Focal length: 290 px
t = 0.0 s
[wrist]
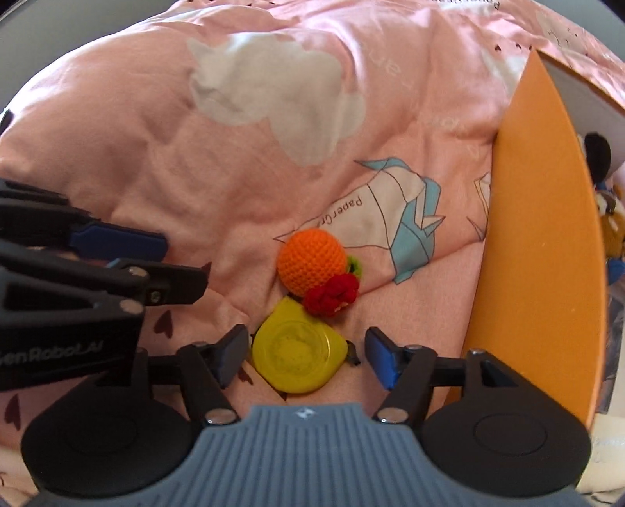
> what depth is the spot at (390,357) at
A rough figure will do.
0.10 meters
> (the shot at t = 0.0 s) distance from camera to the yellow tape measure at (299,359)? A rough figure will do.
0.13 meters
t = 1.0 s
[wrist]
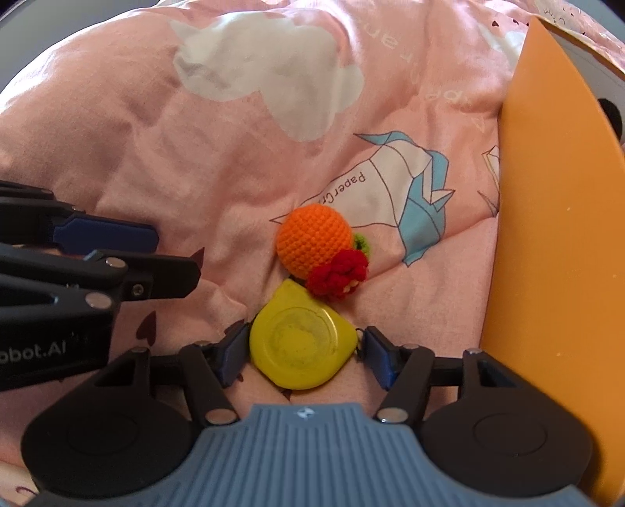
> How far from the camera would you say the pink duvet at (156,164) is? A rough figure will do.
0.12 meters
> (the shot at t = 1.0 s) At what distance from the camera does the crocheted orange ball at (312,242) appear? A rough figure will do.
0.12 meters
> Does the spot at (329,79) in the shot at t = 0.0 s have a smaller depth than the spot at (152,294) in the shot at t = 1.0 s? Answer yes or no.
no
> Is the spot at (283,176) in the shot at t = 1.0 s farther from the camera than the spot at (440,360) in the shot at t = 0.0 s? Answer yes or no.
yes
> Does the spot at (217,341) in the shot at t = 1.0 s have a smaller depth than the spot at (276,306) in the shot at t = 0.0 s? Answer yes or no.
yes
